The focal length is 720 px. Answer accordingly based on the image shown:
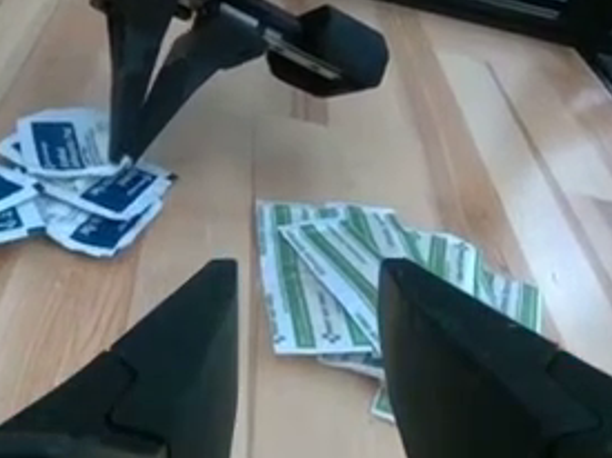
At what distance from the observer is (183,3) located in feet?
0.981

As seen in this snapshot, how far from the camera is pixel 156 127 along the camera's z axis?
30.0 cm

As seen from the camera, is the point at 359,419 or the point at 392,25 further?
the point at 392,25

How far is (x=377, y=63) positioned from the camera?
32.4 cm

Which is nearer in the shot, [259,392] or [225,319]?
[225,319]

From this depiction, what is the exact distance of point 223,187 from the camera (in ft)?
1.065

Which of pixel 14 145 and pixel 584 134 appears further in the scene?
pixel 584 134

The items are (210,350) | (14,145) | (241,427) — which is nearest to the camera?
(210,350)

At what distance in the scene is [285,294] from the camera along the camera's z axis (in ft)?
0.920

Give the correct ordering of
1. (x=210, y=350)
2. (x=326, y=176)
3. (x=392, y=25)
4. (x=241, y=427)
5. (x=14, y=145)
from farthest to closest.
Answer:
(x=392, y=25), (x=326, y=176), (x=14, y=145), (x=241, y=427), (x=210, y=350)

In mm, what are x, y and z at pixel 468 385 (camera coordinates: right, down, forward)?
(16, 16, 77)

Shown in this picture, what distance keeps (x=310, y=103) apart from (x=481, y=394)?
0.347 metres

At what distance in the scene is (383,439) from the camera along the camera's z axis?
0.246 metres

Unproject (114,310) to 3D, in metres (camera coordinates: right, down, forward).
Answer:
(-0.068, 0.028, 0.253)

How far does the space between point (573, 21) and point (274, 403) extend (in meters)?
0.479

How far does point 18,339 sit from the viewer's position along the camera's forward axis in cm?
23.2

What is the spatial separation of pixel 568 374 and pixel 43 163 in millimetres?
263

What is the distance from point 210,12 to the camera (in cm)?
29.4

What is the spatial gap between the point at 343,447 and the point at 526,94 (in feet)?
1.116

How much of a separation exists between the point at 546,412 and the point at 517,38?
57.0 centimetres

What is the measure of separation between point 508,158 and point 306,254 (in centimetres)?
17.6

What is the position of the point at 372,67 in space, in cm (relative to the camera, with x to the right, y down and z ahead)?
(2.9, -7.3, 32.3)

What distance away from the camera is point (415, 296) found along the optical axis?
9.4cm
